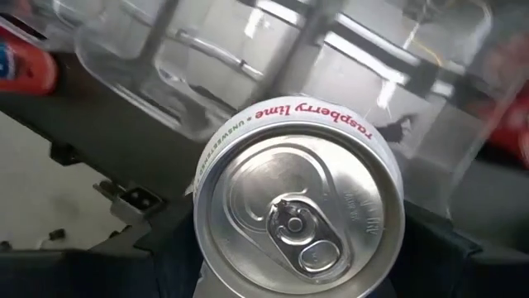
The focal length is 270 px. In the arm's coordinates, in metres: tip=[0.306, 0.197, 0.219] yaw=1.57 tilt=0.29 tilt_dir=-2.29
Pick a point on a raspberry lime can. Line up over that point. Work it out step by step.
Raspberry lime can: pixel (299, 209)
Where the gripper would land: (292, 196)
Gap right in the picture ≈ 0.006 m
Gap up in the picture ≈ 0.009 m (as if seen from straight overhead; perspective puts the point's pixel below the landing spot)
Picture right, in the arm's axes = (cos(yaw), sin(yaw)) = (cos(1.57), sin(1.57)) = (0.001, 1.000)
Picture up, in the arm's axes = (-sin(yaw), cos(yaw)) = (-1.000, 0.001)
Move = gap right × picture right + gap up × picture up = 0.006 × (0.001, 1.000) + 0.009 × (-1.000, 0.001) = (-0.009, 0.006) m
Target = tip + move = (0.306, 0.197) + (-0.009, 0.006) = (0.297, 0.203) m
Length of the move = √((-0.009)² + 0.006²) = 0.011 m
Already lined up (within 0.02 m)? 0.011 < 0.02, so yes
